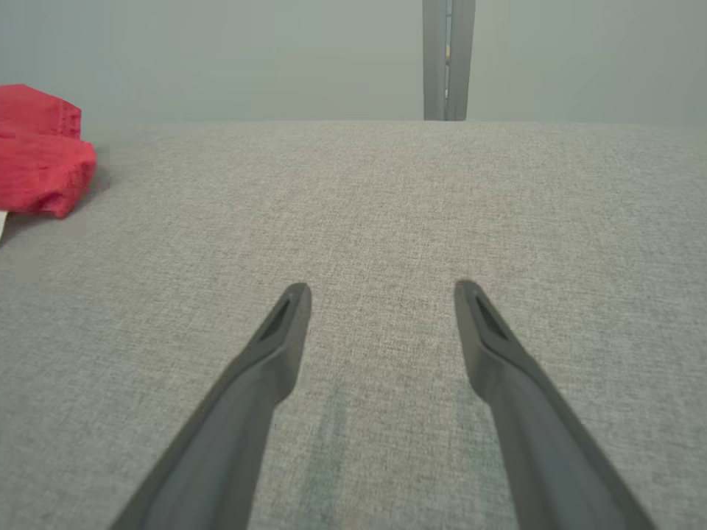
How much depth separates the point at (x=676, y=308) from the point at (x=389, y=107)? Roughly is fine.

Approximately 19 inches.

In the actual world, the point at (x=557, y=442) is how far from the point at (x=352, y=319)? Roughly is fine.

About 4 inches.

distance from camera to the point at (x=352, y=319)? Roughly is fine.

6 inches from the camera.

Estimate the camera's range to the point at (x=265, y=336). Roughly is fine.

3 inches or so.

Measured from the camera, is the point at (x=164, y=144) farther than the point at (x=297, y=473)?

Yes.

